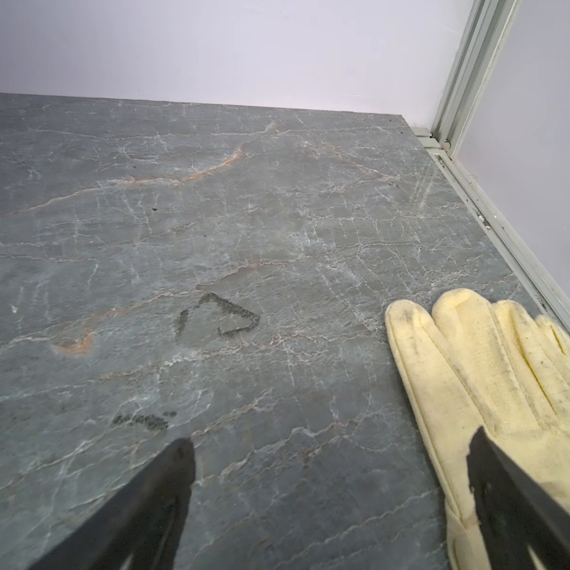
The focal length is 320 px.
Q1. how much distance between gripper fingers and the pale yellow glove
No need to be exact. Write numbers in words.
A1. thirteen centimetres

